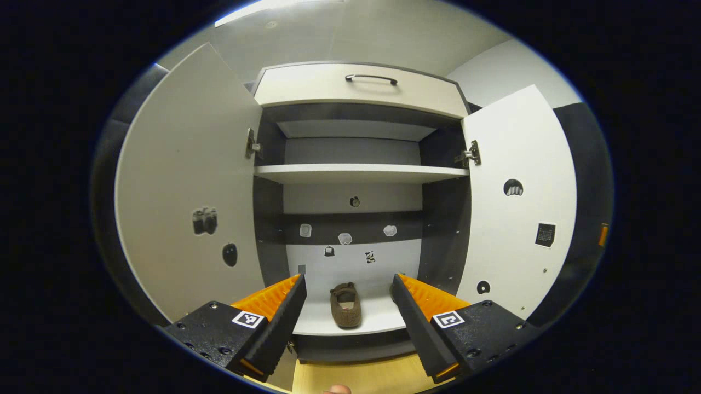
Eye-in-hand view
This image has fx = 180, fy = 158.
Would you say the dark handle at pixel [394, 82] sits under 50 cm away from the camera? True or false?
true
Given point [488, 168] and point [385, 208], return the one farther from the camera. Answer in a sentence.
It would be point [385, 208].
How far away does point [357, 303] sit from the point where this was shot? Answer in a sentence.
It's about 38.3 cm away.
